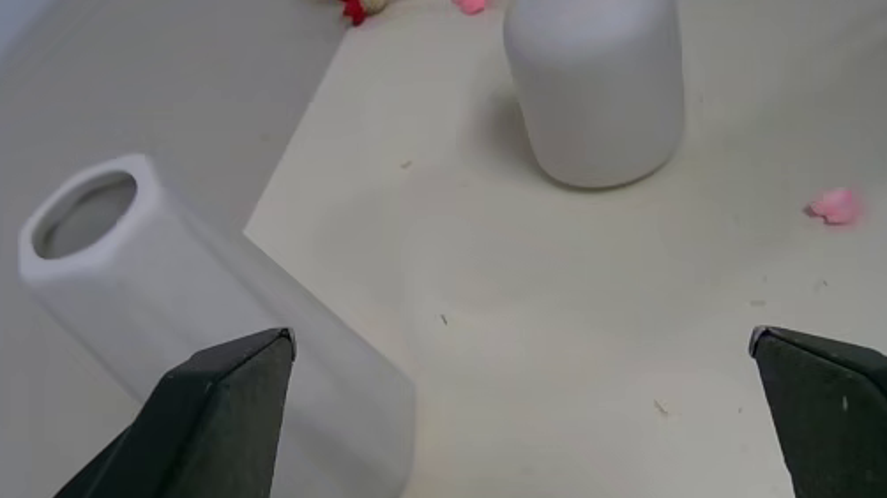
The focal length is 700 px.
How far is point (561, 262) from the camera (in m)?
0.303
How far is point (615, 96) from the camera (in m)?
0.280
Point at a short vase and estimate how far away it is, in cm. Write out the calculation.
Position in the image: (592, 62)
Edge pixels: (509, 68), (680, 57)
Apparent size = √((680 - 509)² + (68 - 57)²) = 171 px
True size ≈ 7.1 cm
Distance from the camera = focal length · true size / apparent size = 700 · 7.1 / 171 = 29.1 cm
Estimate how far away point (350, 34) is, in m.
0.472
